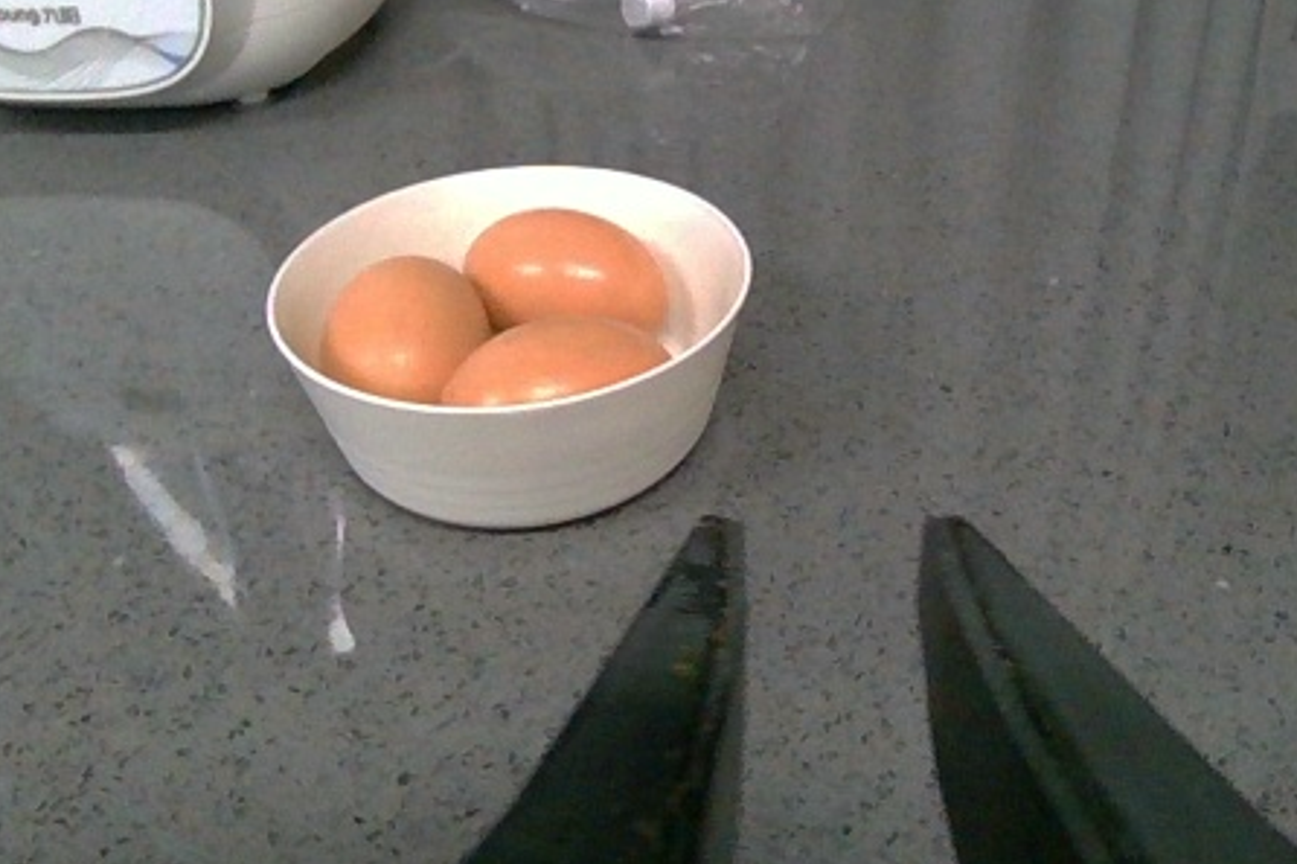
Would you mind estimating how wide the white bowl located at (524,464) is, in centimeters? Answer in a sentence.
The span of the white bowl located at (524,464) from edge to edge is 10.5 cm.

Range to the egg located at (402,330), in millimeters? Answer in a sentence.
The egg located at (402,330) appears at a camera distance of 280 mm.

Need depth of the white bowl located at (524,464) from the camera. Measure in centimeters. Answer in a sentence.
The camera sees the white bowl located at (524,464) at a depth of 25.4 cm.

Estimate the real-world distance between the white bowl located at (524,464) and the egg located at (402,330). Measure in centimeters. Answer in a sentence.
The 3D distance between the white bowl located at (524,464) and the egg located at (402,330) comes to 5.1 cm.

